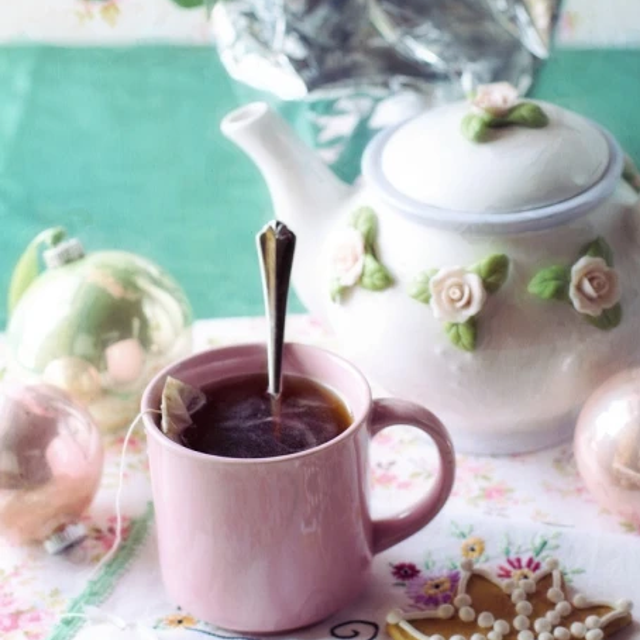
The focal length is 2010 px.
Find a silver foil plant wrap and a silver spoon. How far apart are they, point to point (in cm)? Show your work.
Silver foil plant wrap: at (394, 31), depth ≈ 103.0 cm
Silver spoon: at (275, 296), depth ≈ 75.1 cm
Gap across the image ≈ 13.4 cm
Depth gap = 103.0 - 75.1 = 27.9 cm
Distance = √(gap across the image² + depth gap²) = √(13.4² + 27.9²) = 31.0 cm
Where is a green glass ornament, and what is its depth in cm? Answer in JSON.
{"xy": [95, 324], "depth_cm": 85.2}
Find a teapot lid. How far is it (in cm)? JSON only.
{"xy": [494, 165], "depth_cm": 80.1}
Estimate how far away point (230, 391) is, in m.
0.76
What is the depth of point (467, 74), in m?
1.01
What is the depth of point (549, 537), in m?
0.79
